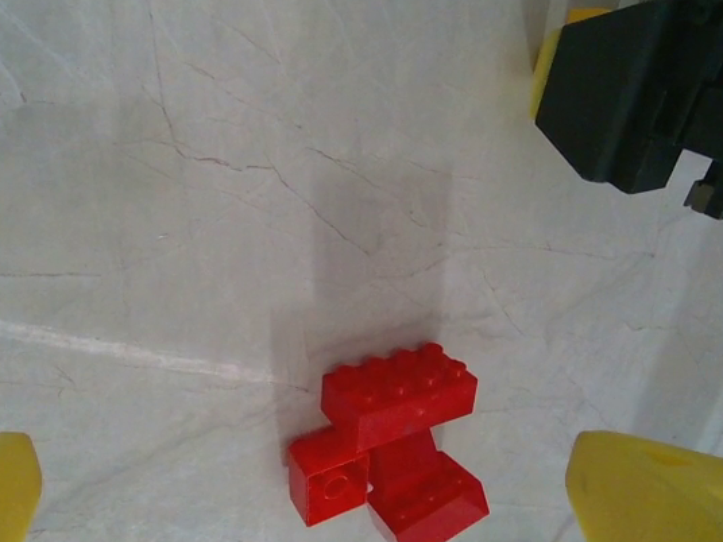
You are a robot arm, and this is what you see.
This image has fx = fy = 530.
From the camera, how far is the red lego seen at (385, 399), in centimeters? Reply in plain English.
From the viewpoint of this photo, the red lego seen at (385, 399) is 22.3 centimeters away.
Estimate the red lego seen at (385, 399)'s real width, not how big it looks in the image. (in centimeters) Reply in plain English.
The estimated width of the red lego seen at (385, 399) is 3.4 centimeters.
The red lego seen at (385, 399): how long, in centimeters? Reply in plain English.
Taking its longest dimension, the red lego seen at (385, 399) measures about 6.5 centimeters.
